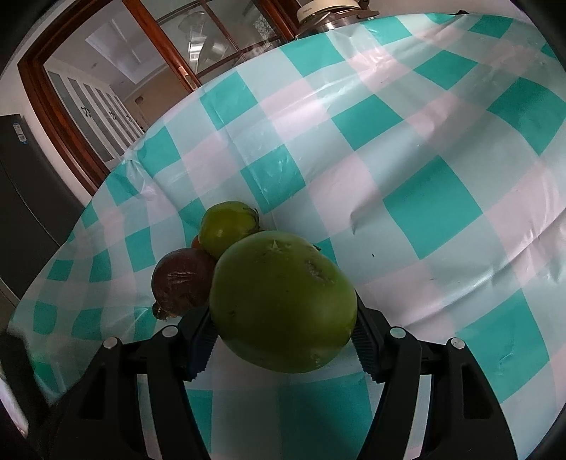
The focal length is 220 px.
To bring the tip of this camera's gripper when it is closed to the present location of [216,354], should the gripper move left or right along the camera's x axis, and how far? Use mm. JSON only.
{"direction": "left", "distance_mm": 57}

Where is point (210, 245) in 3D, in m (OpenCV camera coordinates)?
(-0.067, 0.009, 0.190)

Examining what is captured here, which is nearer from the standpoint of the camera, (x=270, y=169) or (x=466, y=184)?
(x=466, y=184)

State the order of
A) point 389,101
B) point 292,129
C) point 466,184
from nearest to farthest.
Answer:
point 466,184, point 389,101, point 292,129

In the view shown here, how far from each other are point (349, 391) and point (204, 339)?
0.275ft

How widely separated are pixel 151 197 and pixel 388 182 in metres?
0.30

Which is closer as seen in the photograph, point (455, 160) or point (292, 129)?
point (455, 160)

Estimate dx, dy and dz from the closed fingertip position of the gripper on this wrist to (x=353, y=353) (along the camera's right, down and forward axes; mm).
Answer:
(40, 33, -19)

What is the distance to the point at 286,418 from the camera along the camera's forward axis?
96mm

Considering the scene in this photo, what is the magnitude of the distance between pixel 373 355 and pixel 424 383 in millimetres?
55

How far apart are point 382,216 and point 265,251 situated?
0.11 metres

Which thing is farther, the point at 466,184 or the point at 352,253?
the point at 352,253

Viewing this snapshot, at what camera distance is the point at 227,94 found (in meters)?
0.21

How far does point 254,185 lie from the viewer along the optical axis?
23.0 centimetres

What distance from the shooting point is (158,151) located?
0.23m

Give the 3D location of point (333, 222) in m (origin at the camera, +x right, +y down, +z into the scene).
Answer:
(0.043, -0.011, 0.186)

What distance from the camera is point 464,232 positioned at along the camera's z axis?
0.10 m

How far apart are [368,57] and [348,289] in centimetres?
25.2

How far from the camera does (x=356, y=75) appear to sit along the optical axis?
184mm

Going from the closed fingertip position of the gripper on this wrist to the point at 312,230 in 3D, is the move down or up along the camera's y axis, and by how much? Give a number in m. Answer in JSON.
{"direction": "up", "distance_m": 0.040}

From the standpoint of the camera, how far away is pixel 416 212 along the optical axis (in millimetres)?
130

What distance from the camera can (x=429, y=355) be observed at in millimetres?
60

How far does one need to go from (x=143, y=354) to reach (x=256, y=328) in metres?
0.05

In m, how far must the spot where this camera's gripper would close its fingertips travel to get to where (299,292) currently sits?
0.06

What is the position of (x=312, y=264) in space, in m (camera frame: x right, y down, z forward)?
(0.010, 0.011, 0.077)

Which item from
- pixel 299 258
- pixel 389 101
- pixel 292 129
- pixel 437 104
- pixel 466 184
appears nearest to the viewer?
pixel 299 258

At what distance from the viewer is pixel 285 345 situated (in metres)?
0.07
